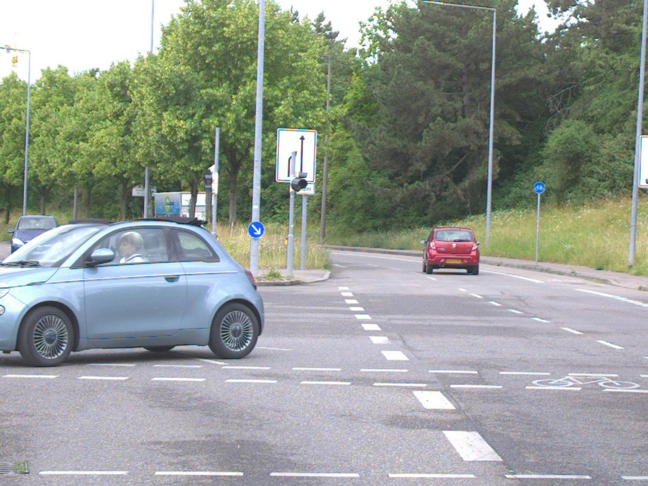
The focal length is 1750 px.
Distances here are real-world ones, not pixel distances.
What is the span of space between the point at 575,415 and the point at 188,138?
157 ft

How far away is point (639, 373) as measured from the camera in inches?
709

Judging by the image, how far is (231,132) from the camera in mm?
52121

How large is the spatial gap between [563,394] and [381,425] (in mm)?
3307

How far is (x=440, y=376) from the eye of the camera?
1720cm

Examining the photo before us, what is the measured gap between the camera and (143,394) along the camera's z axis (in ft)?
49.0

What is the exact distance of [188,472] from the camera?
1039cm

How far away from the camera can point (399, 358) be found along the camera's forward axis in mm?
19623

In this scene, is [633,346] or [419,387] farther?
[633,346]

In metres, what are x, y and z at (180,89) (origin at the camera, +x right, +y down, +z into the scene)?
(-5.02, -5.35, 61.23)

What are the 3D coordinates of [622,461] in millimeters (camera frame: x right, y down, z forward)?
(1892, 1378, 11070)

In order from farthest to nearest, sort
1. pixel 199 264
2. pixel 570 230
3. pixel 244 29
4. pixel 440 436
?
pixel 570 230 → pixel 244 29 → pixel 199 264 → pixel 440 436

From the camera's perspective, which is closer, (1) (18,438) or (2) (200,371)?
(1) (18,438)

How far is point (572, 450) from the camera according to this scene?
11620mm

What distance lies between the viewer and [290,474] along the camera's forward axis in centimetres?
1045

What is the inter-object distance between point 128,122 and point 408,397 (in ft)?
210

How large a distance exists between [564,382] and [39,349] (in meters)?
5.25

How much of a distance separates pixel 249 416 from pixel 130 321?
516cm

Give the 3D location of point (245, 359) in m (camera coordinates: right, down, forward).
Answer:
(-0.85, 1.26, 18.93)

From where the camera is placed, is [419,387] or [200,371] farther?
[200,371]

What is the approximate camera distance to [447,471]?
10550 mm

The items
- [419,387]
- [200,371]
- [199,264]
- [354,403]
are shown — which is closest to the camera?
[354,403]

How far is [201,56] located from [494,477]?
175ft
